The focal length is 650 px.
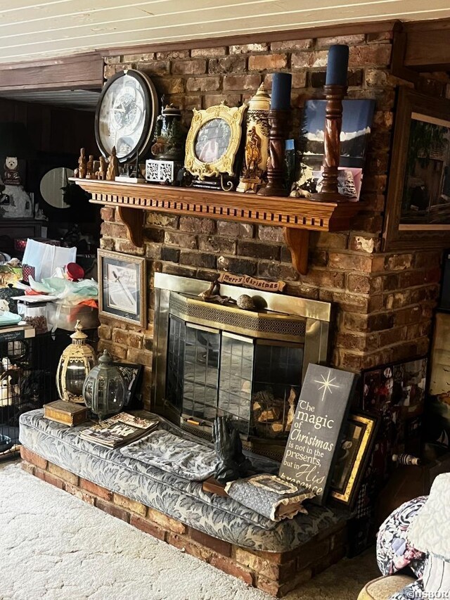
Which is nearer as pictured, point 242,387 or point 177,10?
point 177,10

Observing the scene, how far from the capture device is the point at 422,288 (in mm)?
2938

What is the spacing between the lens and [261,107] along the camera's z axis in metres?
2.71

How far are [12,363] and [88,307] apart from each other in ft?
1.81

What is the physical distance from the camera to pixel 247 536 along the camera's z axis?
2.39 m

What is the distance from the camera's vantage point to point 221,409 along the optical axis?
308cm

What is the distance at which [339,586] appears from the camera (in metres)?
2.50

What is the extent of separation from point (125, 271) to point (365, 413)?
1563 millimetres

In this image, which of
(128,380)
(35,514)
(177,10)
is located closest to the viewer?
(177,10)

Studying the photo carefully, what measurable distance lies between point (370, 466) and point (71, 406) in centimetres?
151

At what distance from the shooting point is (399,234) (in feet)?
8.66

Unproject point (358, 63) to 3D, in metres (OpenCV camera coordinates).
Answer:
(0.52, -0.91, 2.52)

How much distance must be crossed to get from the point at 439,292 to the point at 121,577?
1.86m

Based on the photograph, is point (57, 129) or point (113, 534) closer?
point (113, 534)

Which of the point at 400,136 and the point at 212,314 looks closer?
the point at 400,136

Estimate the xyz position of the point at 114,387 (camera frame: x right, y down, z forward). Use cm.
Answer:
(-55, 43, 321)

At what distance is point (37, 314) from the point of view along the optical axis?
3.83 meters

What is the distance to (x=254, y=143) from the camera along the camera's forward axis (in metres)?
2.73

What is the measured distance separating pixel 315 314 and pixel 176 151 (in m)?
1.02

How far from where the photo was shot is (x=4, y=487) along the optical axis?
316 centimetres

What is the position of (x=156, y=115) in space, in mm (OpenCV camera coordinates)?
(-336, -905, 3186)

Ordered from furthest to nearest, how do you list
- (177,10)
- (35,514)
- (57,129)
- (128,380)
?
(57,129)
(128,380)
(35,514)
(177,10)

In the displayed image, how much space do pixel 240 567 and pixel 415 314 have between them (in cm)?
132
